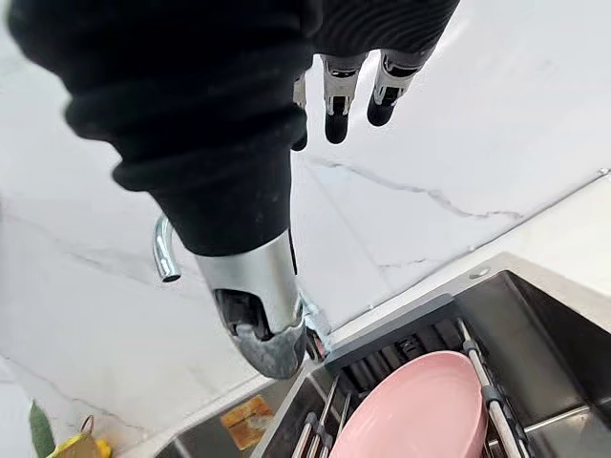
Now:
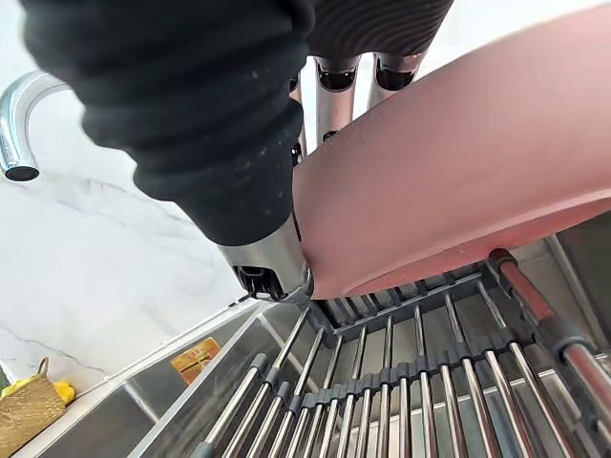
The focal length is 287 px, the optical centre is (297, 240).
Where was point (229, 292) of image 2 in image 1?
hidden
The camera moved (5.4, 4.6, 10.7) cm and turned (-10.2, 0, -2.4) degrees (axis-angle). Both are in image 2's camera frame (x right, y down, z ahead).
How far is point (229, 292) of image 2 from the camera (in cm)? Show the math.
Same point in image 1: hidden, so can't triangulate
Depth: about 52.8 cm
